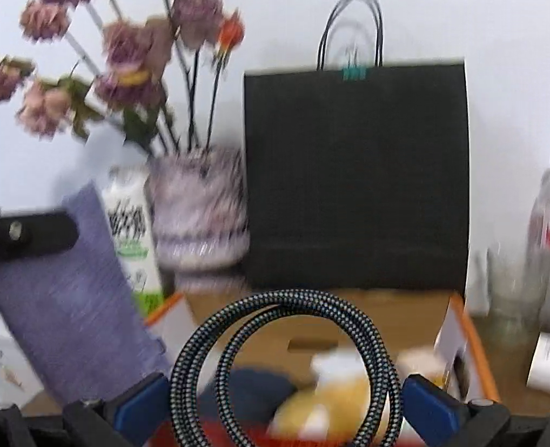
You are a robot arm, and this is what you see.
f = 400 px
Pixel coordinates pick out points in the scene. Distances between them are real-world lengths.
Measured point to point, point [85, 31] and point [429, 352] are 73.2 cm apart.
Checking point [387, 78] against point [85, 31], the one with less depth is point [387, 78].
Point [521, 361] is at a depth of 37.5 cm.
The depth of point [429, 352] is 36.4 cm.
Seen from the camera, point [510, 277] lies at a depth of 39.6 cm.
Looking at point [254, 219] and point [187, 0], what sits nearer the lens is point [187, 0].
